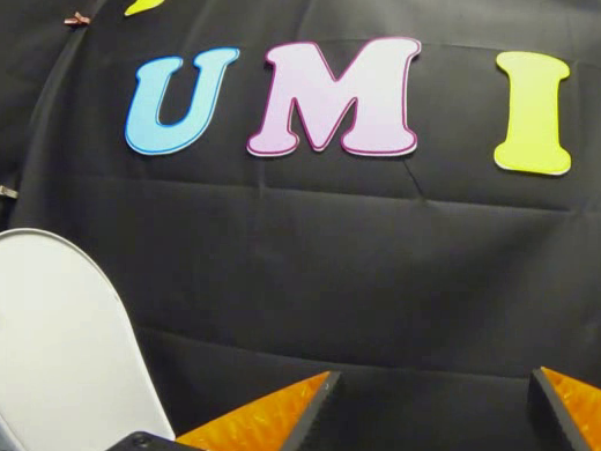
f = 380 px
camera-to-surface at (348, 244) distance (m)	0.731
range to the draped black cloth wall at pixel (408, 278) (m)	0.684
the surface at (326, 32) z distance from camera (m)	0.830
